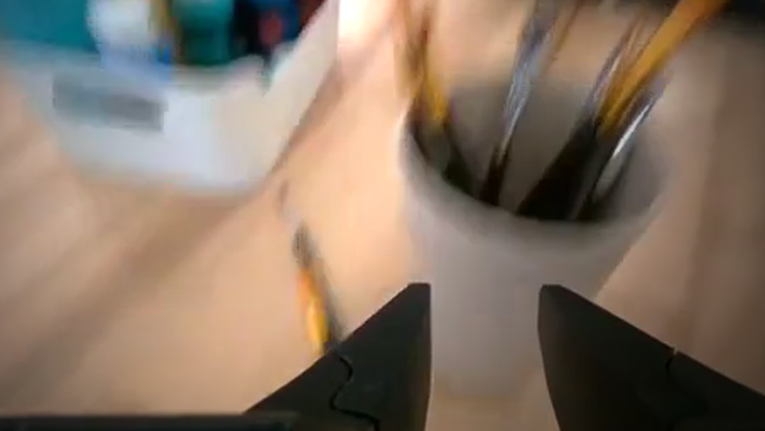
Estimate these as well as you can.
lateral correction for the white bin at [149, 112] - Left.
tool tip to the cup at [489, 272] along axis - 6.1 centimeters.
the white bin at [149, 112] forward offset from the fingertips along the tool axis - 17.3 centimeters.
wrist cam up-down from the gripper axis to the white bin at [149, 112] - Up: 1.3 centimeters.
